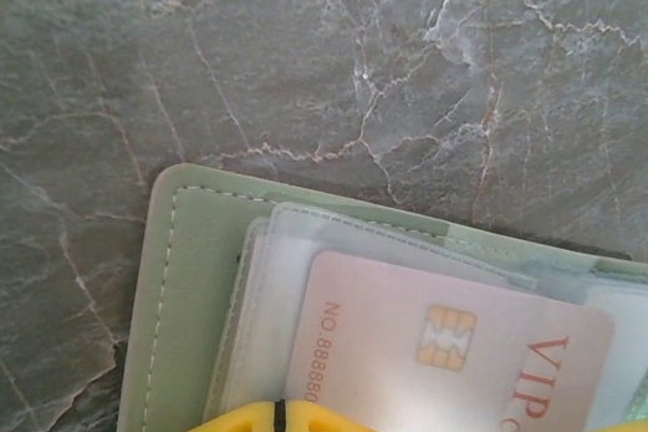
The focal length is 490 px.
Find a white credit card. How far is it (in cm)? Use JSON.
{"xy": [479, 375], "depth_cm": 9.3}
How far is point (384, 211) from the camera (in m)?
0.097
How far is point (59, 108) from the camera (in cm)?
6.9
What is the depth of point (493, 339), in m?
0.092
